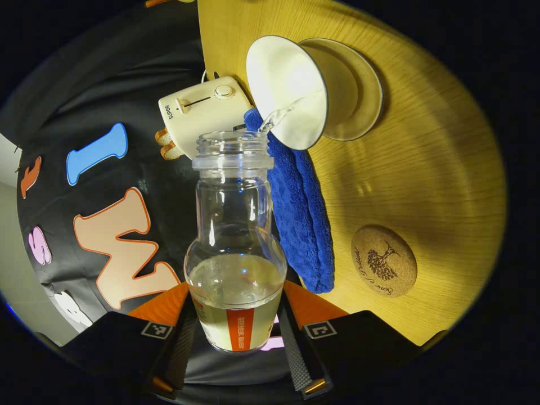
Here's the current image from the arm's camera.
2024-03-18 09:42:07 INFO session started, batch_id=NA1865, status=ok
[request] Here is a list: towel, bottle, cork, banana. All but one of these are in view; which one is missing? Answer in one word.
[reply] Banana
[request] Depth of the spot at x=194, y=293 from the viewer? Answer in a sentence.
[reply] The spot at x=194, y=293 sits about 8.2 centimeters away.
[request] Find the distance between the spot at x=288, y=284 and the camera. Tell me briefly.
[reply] 12.6 centimeters.
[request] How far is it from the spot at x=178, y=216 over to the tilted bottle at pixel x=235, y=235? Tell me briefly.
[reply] Roughly 41.7 centimeters in a straight line.
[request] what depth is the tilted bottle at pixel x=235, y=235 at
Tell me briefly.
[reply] About 8.4 centimeters from the camera.
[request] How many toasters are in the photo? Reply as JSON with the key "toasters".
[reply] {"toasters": 1}
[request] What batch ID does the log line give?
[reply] NA1865
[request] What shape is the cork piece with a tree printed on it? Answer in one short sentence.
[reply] The cork piece is round.
